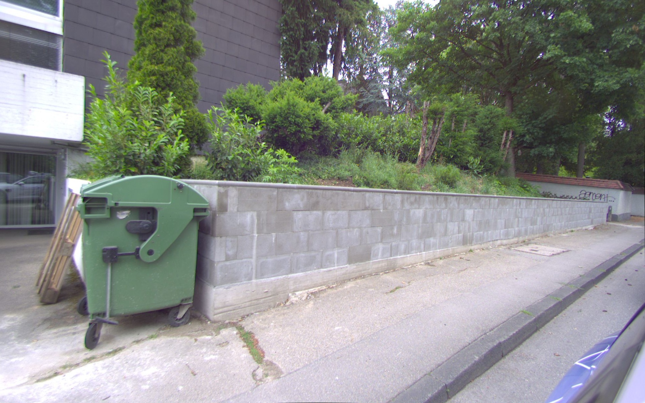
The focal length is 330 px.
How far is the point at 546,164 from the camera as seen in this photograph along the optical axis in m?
21.9

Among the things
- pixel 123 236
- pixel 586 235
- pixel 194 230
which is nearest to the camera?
pixel 123 236

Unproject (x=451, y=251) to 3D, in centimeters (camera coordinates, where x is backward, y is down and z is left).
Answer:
(-666, 103, -266)

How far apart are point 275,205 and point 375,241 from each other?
6.29ft

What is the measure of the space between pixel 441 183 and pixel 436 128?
7.39 feet

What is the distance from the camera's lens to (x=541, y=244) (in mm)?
8572

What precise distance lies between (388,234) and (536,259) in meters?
3.59

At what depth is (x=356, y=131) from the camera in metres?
10.1

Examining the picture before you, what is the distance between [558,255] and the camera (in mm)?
7274

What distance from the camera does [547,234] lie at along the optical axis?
10.4 metres

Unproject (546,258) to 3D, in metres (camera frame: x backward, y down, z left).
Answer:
(-6.93, 1.21, -4.73)

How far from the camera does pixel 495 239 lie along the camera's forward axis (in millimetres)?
8055

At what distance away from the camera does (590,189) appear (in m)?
19.6

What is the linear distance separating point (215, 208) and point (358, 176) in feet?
14.7

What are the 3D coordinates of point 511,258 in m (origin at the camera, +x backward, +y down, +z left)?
(-6.68, 1.16, -3.88)

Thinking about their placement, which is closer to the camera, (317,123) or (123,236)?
(123,236)

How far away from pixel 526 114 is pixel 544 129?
3.69 ft

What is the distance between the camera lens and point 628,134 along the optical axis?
2010 centimetres

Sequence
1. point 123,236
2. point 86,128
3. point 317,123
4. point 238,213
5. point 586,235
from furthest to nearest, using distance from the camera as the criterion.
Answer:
1. point 586,235
2. point 317,123
3. point 86,128
4. point 238,213
5. point 123,236

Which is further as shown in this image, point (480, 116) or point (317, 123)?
point (480, 116)

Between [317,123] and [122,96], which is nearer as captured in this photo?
[122,96]

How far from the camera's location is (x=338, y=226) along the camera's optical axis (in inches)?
180

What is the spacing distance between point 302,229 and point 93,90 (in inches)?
123
